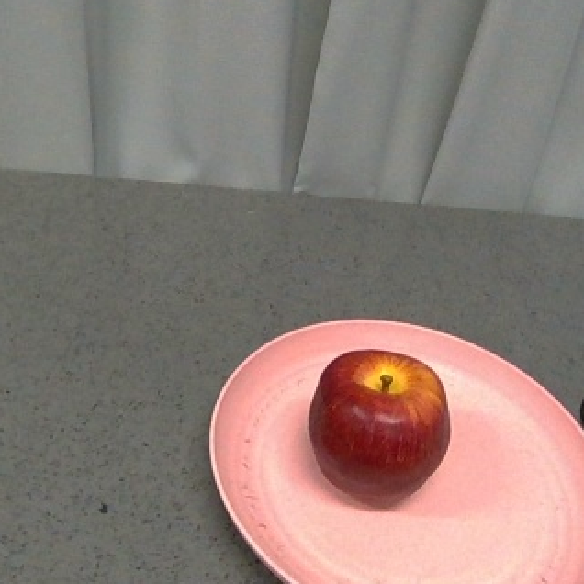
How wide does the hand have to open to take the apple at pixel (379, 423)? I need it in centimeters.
7.3 cm.
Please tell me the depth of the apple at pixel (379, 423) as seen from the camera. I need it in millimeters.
376 mm.
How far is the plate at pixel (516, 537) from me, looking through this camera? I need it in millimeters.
401 mm.
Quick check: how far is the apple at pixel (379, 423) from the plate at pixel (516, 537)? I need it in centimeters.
11.0 cm.
